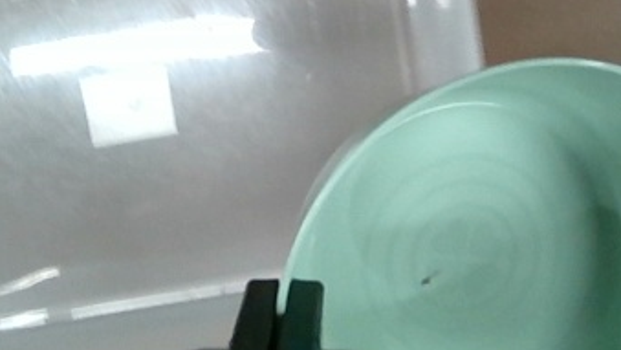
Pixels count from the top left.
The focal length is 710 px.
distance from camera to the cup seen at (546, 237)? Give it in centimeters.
Approximately 21.2 centimeters.
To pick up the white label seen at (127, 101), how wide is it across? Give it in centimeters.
Approximately 4.5 centimeters.
